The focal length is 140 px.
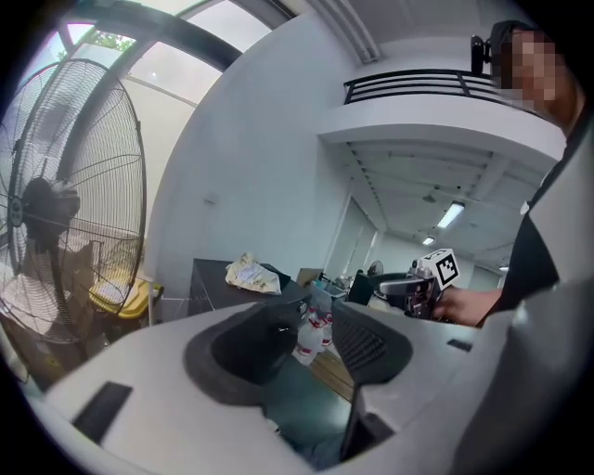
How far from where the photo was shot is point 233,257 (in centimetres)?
117.8

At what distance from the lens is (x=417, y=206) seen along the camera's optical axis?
2.587m

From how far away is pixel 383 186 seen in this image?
2.596 metres

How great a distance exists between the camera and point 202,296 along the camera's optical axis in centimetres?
51.6

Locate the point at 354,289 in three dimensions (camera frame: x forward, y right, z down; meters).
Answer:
(2.819, 1.232, 1.175)

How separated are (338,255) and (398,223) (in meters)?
2.935

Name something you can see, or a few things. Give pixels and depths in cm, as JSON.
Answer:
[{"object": "machine", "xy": [217, 283], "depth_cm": 59.2}, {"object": "cloth", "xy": [248, 274], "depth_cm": 69.8}]

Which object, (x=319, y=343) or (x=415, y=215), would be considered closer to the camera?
(x=319, y=343)

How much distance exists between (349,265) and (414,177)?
2.970 metres

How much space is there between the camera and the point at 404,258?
15.217 feet

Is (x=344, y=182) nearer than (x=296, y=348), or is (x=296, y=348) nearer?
(x=296, y=348)

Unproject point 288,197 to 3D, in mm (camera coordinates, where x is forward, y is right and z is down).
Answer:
(1450, -101, -418)

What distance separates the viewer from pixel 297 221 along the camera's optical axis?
1.651 m

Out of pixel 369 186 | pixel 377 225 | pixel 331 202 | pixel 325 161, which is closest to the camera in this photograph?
pixel 325 161

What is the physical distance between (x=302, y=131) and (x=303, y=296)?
159.7 centimetres

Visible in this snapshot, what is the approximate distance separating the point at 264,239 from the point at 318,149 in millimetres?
1285

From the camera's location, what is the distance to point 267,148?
3.680 feet

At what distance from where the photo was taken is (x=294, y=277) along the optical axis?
1904 mm
